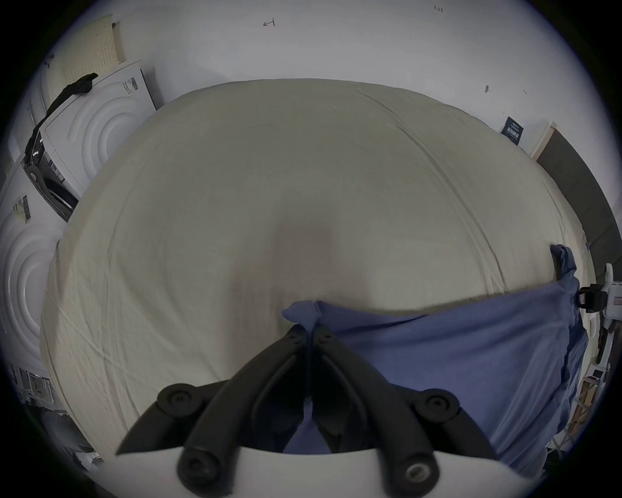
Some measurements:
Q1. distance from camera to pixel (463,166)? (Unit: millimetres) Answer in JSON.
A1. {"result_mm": 207}

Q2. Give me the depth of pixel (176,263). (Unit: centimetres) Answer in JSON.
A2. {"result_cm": 13.4}

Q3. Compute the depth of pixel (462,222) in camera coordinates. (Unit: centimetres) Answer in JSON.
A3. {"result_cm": 15.3}

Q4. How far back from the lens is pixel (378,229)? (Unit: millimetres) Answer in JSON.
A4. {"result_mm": 147}

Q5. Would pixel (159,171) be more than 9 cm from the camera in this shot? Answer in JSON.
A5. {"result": true}

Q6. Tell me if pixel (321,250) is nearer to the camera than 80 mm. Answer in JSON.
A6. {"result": false}

